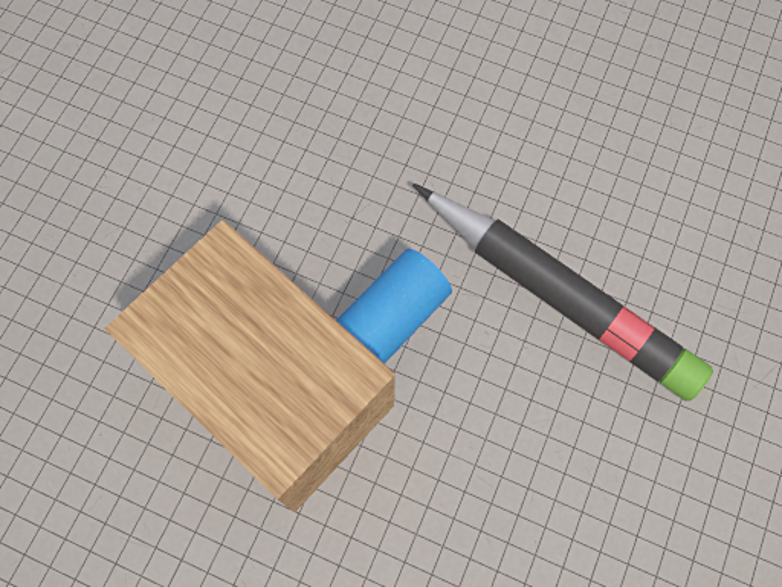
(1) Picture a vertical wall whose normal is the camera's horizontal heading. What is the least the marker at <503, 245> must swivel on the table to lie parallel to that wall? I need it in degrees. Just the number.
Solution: 38
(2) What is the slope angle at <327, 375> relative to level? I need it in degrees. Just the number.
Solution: 0
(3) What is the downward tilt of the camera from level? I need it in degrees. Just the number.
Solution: 70
